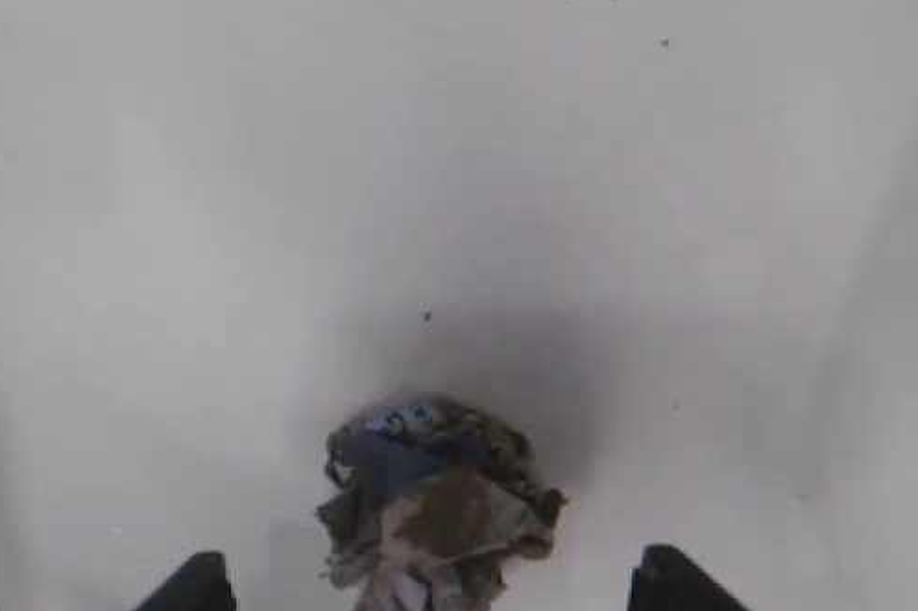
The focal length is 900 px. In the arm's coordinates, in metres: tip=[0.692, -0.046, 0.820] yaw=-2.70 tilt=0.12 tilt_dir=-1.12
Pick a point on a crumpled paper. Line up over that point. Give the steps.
Crumpled paper: pixel (433, 534)
Spot straight below the gripper: (426, 570)
Gap right in the picture ≈ 0.001 m
Gap up in the picture ≈ 0.005 m
Picture right, in the arm's axes = (cos(yaw), sin(yaw)) = (cos(-2.70), sin(-2.70)) = (-0.904, -0.427)
Picture up, in the arm's axes = (-sin(yaw), cos(yaw)) = (0.427, -0.904)
Move = gap right × picture right + gap up × picture up = 0.001 × (-0.904, -0.427) + 0.005 × (0.427, -0.904) = (0.001, -0.005) m
Goal = tip + move = (0.692, -0.046) + (0.001, -0.005) = (0.693, -0.051) m
Distance to move = √(0.001² + (-0.005)²) = 0.005 m
Already lined up (within 0.02 m)? 0.005 < 0.02, so yes
